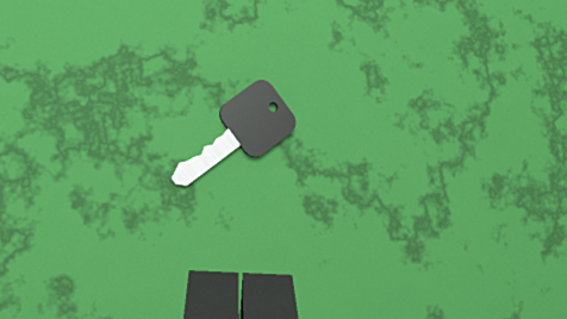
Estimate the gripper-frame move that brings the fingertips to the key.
right by 0.3 centimetres, up by 0.1 centimetres, forward by 11.3 centimetres
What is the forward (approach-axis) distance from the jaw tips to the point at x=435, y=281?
approximately 10.2 centimetres
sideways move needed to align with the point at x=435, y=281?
right by 8.3 centimetres
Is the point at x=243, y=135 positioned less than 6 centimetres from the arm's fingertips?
no
